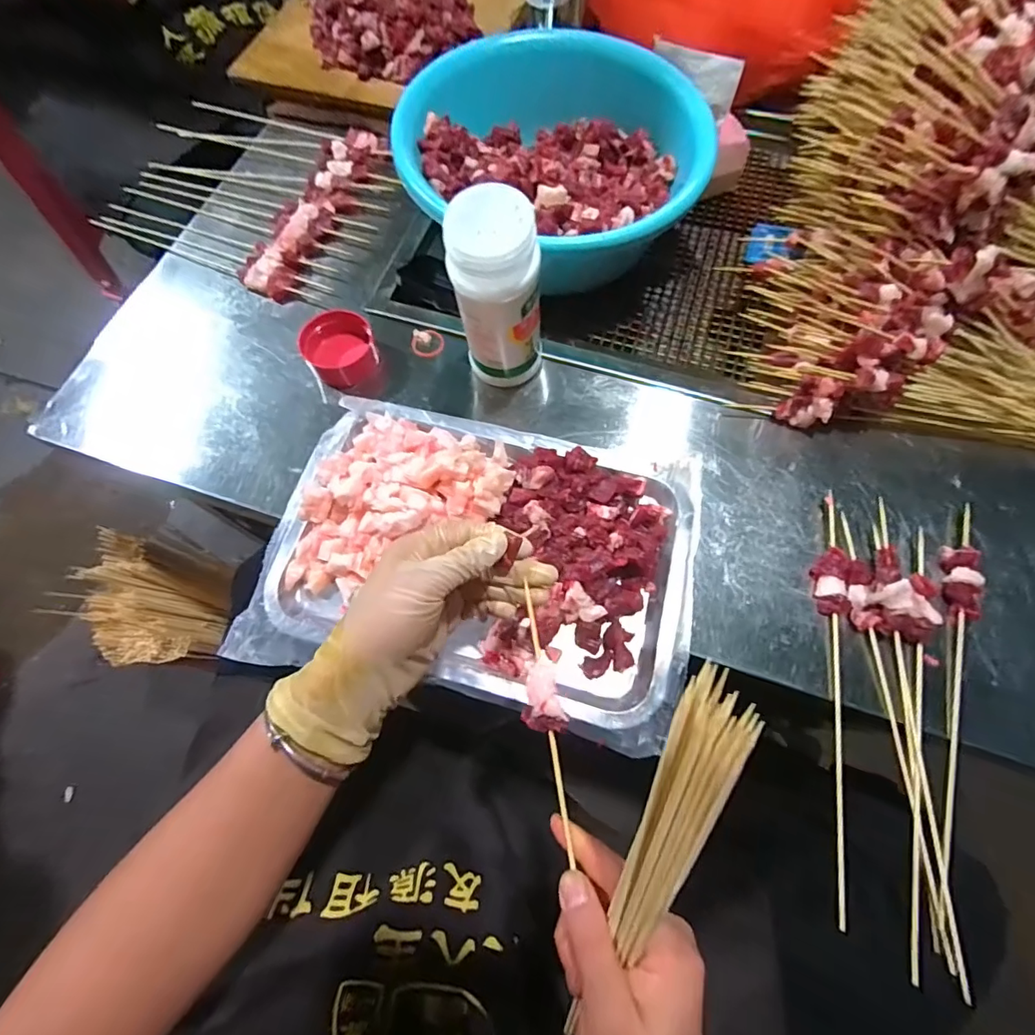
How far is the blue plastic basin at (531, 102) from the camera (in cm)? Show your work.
Opposite edges: (390, 149), (718, 149)
Actual size ≈ 32.8 cm
Size in pixels = 718 - 390 = 328 px
Focal length ≈ 500 px
Distance = focal length · actual size / size in pixels = 500 · 32.8 / 328 = 50.0 cm
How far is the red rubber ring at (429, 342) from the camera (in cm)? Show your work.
Opposite edges: (410, 344), (444, 344)
Actual size ≈ 3.3 cm
Size in pixels = 444 - 410 = 34 px
Distance = focal length · actual size / size in pixels = 500 · 3.3 / 34 = 48.5 cm
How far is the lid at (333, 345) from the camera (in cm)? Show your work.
Opposite edges: (298, 350), (377, 350)
Actual size ≈ 7.4 cm
Size in pixels = 377 - 298 = 79 px
Distance = focal length · actual size / size in pixels = 500 · 7.4 / 79 = 46.8 cm
